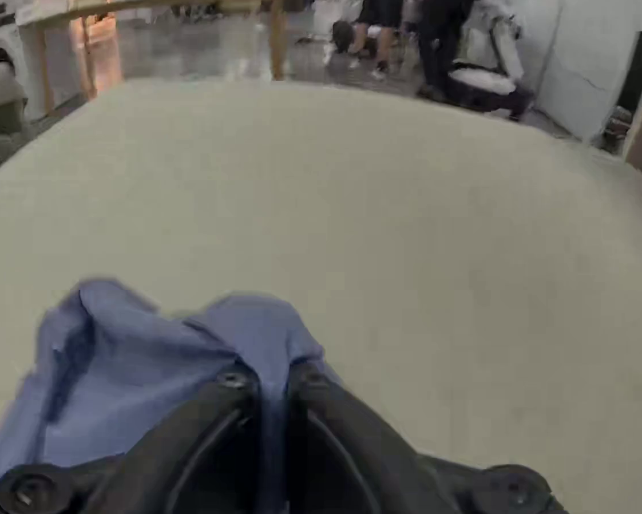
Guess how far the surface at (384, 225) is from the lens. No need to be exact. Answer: 45 cm
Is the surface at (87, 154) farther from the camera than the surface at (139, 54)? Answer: No
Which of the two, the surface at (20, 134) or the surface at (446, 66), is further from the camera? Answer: The surface at (446, 66)
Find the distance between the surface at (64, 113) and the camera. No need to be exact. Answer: 162 cm
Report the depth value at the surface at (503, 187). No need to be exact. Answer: 58 cm
